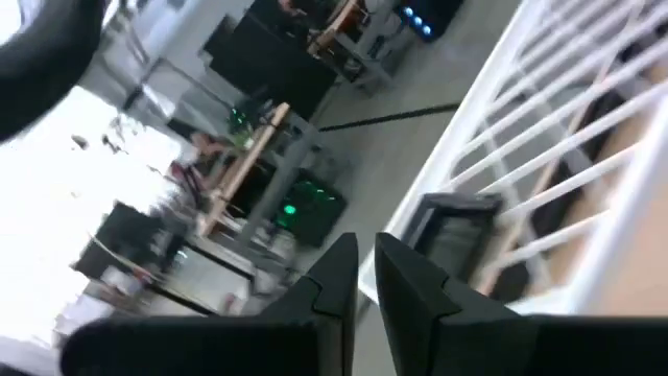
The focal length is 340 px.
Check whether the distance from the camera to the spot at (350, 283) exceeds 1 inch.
Yes.
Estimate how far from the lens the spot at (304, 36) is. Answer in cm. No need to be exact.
360
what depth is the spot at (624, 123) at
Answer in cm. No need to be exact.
15
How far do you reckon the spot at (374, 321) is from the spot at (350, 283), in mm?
2012
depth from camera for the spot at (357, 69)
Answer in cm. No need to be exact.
369
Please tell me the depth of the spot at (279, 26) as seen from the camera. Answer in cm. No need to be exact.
366
